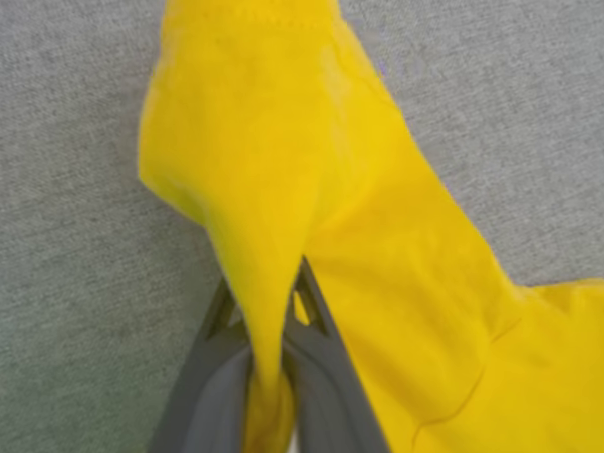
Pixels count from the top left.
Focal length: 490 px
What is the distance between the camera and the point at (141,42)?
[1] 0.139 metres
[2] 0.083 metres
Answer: 1
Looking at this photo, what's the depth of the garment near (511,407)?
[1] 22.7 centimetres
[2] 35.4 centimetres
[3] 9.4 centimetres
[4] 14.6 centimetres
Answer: 4
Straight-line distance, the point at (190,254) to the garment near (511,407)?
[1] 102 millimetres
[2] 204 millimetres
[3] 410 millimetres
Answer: 1
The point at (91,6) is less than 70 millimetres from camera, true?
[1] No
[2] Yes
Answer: 1
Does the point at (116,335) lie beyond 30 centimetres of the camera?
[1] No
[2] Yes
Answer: 1
